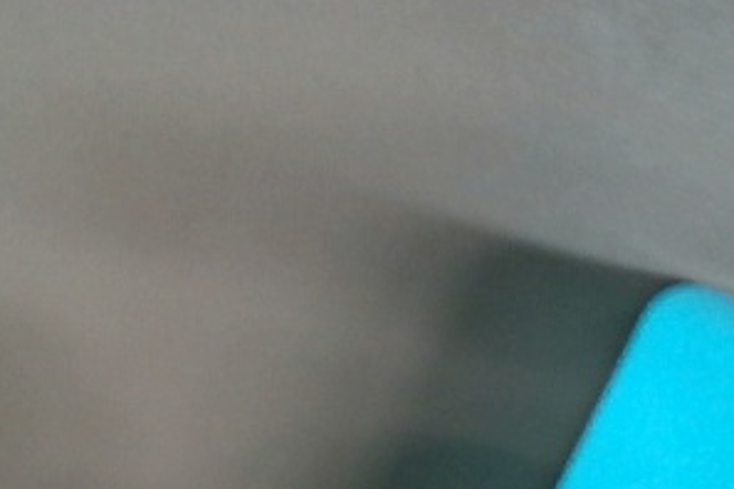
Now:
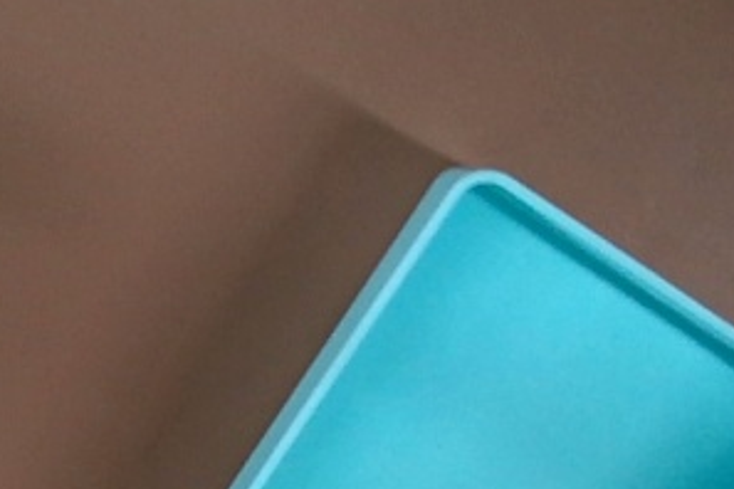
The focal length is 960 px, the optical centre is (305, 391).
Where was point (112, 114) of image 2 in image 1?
[96, 394]
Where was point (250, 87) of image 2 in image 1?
[337, 285]
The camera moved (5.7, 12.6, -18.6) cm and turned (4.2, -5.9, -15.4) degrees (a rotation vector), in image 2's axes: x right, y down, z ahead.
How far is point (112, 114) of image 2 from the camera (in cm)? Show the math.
In image 1: (96, 394)
Lens distortion: small
With the camera's turn undone = (96, 394) rotated by (-4.2, 5.9, 15.4) degrees = (194, 421)
Disparity in y = 421 - 114 = 307 px
Pixels from centre = 421 - 391 = 30 px
Depth = (focal length × move down - pixels from centre × move ahead) / disparity = (960 × 12.6 - 30 × (-18.6)) / 307 = (12096 - (-558)) / 307 = 12654 / 307 = 41.2 cm
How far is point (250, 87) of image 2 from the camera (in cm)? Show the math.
In image 1: (337, 285)
Lens distortion: small
With the camera's turn undone = (337, 285) rotated by (-4.2, 5.9, 15.4) degrees = (453, 380)
Disparity in y = 380 - 87 = 293 px
Pixels from centre = 380 - 391 = -11 px
Depth = (focal length × move down - pixels from centre × move ahead) / disparity = (960 × 12.6 - (-11) × (-18.6)) / 293 = (12096 - 204.6) / 293 = 11891.4 / 293 = 40.6 cm
